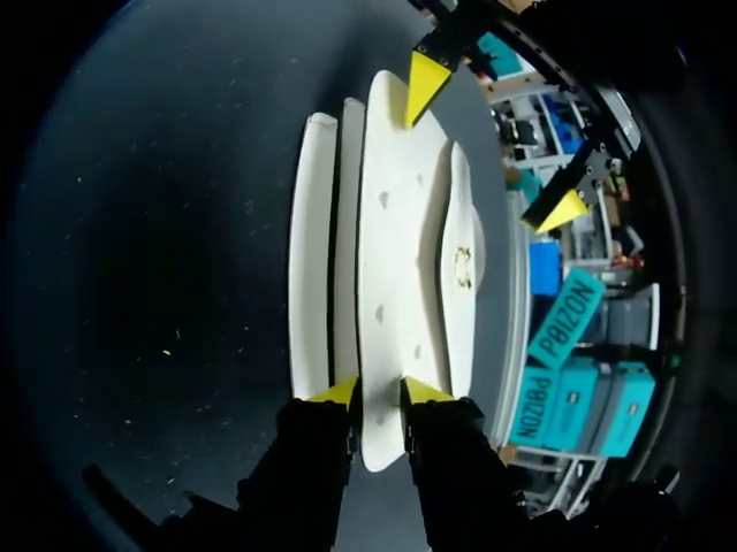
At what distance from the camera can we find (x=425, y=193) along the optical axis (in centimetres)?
12.9

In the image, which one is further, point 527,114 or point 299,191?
point 527,114

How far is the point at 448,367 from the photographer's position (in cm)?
14.9

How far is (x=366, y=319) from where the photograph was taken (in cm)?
9.6

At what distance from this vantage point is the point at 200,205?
0.086m

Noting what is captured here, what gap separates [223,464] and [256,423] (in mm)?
34

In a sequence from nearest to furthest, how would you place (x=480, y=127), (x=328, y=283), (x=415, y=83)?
(x=415, y=83), (x=328, y=283), (x=480, y=127)

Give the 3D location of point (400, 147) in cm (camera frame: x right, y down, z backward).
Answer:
(1.0, -7.0, -11.0)

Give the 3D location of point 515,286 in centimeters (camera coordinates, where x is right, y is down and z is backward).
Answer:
(47.8, 0.4, -77.7)

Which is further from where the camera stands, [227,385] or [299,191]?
[299,191]

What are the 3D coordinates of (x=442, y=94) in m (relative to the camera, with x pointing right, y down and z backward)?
(0.091, -0.280, -0.268)

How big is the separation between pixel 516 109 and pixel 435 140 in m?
3.484

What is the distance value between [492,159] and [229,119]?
1.589 feet

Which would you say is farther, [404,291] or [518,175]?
[518,175]

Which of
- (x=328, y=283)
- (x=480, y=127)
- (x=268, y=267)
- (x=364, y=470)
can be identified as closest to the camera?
(x=268, y=267)

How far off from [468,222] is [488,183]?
0.910 feet

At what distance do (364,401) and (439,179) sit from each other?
134mm

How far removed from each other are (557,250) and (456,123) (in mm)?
652

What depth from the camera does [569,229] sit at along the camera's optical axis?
187.0 cm

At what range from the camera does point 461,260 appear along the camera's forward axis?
0.158m

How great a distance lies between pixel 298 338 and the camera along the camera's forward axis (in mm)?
125

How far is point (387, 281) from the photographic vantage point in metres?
0.106

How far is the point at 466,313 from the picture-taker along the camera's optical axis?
0.546 feet
